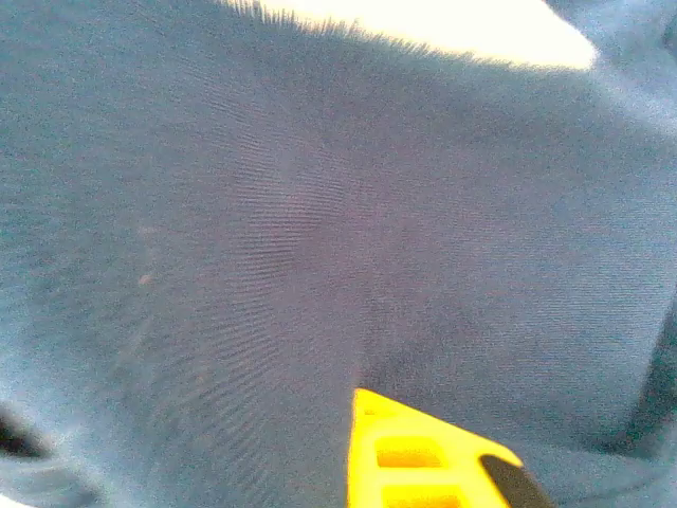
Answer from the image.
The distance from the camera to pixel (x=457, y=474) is 2.3 inches.
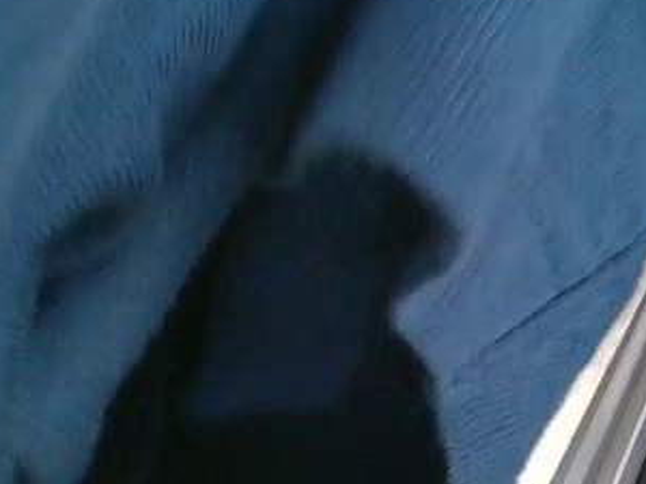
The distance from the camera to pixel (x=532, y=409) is 3.5 inches.
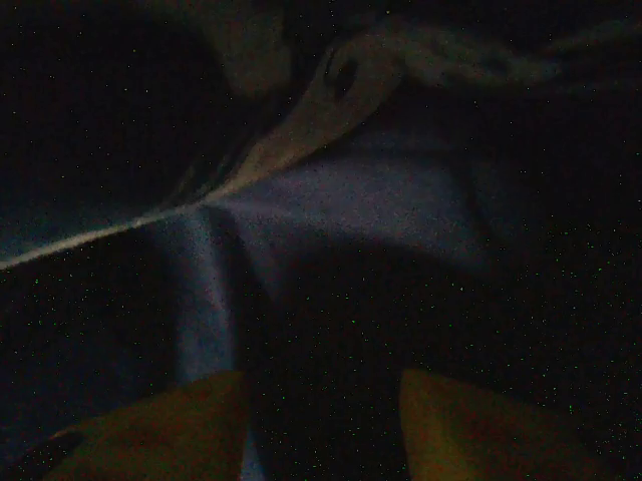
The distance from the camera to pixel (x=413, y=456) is 3.1 inches.
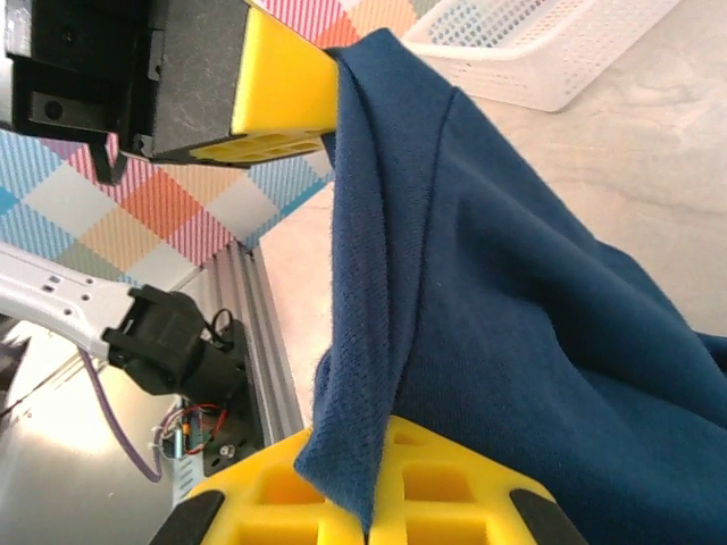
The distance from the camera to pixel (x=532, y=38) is 24.0 inches.
